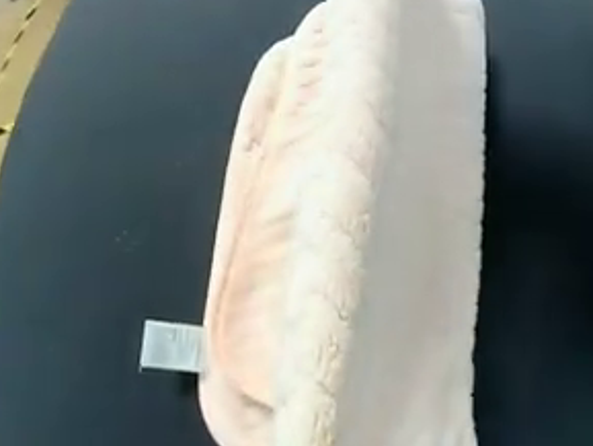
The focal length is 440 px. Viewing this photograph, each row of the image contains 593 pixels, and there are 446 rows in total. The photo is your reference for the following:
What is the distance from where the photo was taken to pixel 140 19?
1.345 feet

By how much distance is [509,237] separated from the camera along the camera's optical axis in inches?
10.49

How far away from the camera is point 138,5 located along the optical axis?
42.0 cm

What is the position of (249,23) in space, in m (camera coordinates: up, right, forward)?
(0.186, -0.040, 0.368)

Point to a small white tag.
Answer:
(171, 346)

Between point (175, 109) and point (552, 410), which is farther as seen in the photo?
point (175, 109)

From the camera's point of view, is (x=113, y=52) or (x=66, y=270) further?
(x=113, y=52)

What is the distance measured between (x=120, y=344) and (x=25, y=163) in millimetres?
235

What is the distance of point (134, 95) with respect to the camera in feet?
1.225

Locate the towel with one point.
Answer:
[345, 208]

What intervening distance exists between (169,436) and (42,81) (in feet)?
1.355

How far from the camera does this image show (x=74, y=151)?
0.372 metres

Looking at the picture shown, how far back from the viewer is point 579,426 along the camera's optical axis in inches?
8.60

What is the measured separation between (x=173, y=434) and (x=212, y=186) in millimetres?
184

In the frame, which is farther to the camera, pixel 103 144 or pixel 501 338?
pixel 103 144

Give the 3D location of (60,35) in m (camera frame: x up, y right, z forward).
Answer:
(0.251, -0.277, 0.446)

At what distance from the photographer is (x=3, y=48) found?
1.718 m

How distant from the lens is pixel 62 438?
0.949ft

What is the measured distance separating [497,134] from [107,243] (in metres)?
0.308
